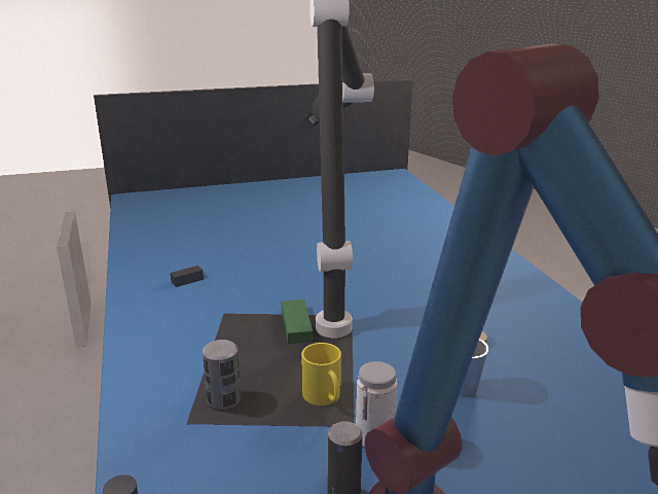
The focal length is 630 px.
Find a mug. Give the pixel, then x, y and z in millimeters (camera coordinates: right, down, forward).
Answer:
(321,376), at (-15, 245, 1196)

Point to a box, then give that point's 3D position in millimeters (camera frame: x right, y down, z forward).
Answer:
(186, 276), at (-377, 78, 1667)

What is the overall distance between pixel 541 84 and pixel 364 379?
63.7 centimetres

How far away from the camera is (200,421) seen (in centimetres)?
118.1

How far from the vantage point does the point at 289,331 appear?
1411 millimetres

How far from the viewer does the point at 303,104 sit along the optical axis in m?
2.381

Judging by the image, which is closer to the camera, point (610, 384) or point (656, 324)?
point (656, 324)

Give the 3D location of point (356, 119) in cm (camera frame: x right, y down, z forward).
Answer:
(10.7, -49.8, 246.6)

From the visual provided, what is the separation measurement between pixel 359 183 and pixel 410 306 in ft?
3.106

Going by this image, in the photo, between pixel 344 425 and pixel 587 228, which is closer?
pixel 587 228

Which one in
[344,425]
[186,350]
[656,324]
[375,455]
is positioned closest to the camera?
[656,324]

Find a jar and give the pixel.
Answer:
[375,395]

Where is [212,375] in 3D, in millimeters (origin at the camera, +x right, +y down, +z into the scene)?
(-218, 239, 1175)

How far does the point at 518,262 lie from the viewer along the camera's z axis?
1.805 meters

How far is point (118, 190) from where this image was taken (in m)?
2.313

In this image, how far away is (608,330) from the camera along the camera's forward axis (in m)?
0.592

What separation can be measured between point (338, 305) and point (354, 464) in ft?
1.656

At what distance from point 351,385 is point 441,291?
60.4cm

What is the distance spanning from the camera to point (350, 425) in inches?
38.35

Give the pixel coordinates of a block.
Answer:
(296, 321)

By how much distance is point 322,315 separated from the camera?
146.6cm
